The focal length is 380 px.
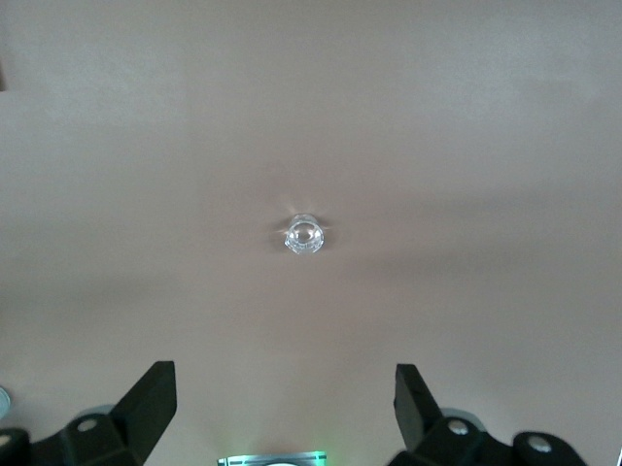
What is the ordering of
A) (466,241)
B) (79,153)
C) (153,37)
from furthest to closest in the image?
(466,241), (79,153), (153,37)

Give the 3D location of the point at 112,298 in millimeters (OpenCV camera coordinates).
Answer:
(-312, 99, 579)

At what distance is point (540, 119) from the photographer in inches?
21.16

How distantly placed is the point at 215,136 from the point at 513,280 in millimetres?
514

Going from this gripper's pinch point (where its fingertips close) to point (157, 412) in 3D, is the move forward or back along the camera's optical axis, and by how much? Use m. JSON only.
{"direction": "back", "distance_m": 0.028}

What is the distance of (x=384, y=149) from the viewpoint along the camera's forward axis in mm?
537

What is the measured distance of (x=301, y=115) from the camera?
51.9cm

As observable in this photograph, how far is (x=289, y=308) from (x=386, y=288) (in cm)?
15.8

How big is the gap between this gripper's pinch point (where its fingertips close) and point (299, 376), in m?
0.505

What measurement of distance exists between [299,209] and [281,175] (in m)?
0.057

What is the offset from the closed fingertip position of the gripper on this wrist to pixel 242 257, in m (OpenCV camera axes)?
(-0.097, -0.025, 0.408)

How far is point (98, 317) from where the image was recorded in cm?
58.7

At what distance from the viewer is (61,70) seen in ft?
1.599

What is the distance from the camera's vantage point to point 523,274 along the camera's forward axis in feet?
1.983

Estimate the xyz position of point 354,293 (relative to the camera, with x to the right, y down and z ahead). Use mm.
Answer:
(65, 94, 598)

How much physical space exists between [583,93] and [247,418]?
735mm

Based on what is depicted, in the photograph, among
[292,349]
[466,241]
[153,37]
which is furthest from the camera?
[292,349]

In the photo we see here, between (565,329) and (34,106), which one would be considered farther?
(565,329)

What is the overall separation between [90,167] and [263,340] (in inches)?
14.34

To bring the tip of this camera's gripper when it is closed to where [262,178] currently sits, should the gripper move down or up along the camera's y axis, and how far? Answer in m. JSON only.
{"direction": "up", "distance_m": 0.141}

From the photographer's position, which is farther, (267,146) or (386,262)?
(386,262)

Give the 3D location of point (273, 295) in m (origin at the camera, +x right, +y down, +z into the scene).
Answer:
(-0.063, 0.096, 0.591)

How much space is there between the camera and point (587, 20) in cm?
50.4

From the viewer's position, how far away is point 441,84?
0.517 metres

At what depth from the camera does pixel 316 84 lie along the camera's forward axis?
509mm

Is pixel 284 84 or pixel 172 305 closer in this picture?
pixel 284 84

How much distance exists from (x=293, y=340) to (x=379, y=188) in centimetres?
28.0
